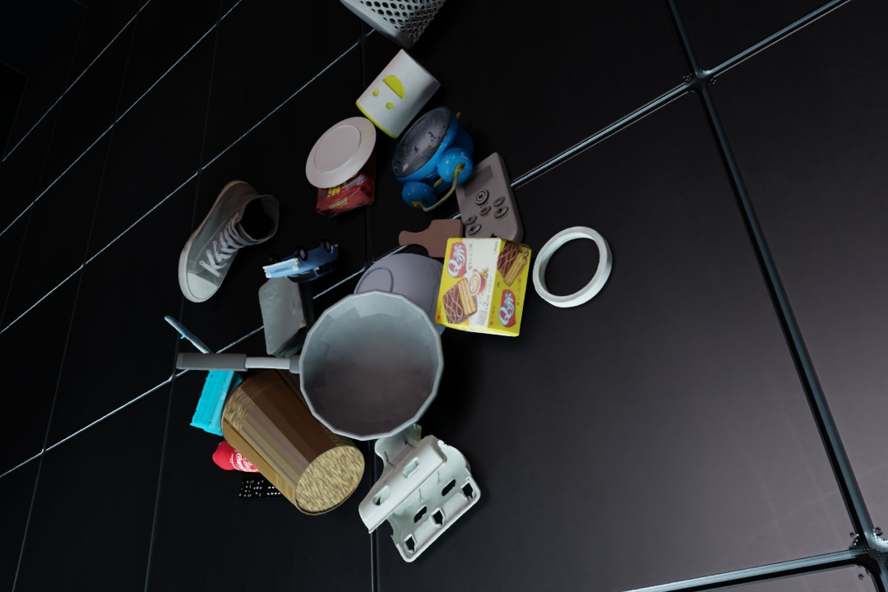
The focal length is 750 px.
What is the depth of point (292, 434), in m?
0.901
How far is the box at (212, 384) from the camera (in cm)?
109.2
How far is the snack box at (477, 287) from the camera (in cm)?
87.1
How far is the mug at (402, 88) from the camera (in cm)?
114.0
